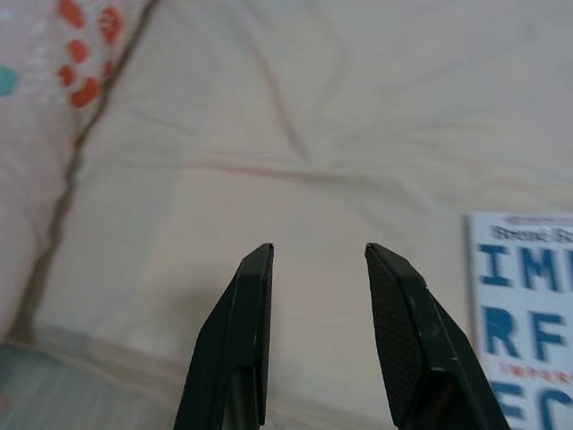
Operator: From the book near <525, 313>, how far is point <213, 220>? Tell me briefly.
Robot: Estimated: 300 millimeters.
Operator: please estimate depth for the book near <525, 313>
Tell me briefly.
Robot: Its depth is about 312 millimeters.
Operator: In terms of distance from the camera, does point <209, 373> exceed point <213, 220>? (Y/N)
Robot: N
Operator: How far is it from point <397, 186> over to point <427, 97>? Tell me briefly.
Robot: 137 millimeters
Operator: dist point <209, 373> to point <251, 73>? Tell me briefly.
Robot: About 454 millimeters, straight-line.
Operator: I want to know how far point <385, 50> is from the camera. Tell me briefly.
Robot: The camera is 480 millimeters from point <385, 50>.
